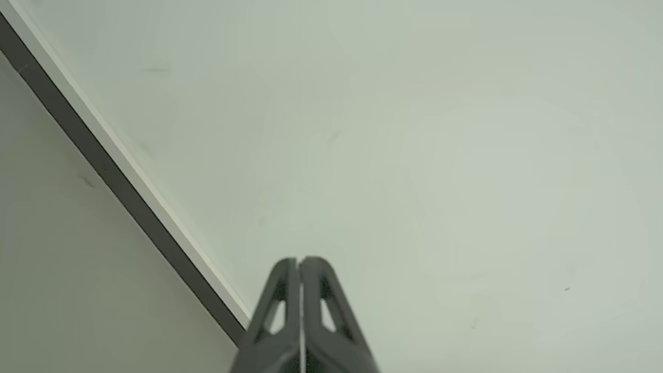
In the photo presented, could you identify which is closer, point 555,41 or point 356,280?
point 555,41

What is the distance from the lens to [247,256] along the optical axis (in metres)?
0.79

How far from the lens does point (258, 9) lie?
0.61m

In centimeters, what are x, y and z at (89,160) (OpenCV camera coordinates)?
(-38.9, -4.2, 71.8)

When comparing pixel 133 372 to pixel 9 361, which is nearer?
pixel 9 361

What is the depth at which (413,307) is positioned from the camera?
81.2 cm

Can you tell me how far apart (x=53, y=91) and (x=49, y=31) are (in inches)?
3.33

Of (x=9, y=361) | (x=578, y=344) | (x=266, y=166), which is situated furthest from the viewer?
(x=578, y=344)

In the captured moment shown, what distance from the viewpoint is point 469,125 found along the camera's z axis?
668 mm

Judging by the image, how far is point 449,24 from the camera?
61.4 cm

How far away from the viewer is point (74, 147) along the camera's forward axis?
0.71 metres

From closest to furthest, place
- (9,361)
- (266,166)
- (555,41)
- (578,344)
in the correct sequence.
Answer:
1. (9,361)
2. (555,41)
3. (266,166)
4. (578,344)

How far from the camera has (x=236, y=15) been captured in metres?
0.62

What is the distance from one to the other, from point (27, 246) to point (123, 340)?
193mm

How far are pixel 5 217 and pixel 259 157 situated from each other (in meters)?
0.35

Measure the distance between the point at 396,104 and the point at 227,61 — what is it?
0.24 metres

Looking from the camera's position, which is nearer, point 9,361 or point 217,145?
point 9,361

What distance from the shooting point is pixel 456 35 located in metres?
0.62

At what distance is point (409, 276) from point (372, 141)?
0.25 metres

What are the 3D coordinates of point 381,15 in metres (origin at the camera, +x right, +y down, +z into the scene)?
(0.062, -0.213, 0.613)

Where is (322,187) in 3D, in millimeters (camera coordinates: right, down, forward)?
(-15, 3, 720)

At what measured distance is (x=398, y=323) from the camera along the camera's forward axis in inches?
32.58

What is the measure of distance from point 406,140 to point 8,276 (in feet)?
1.82
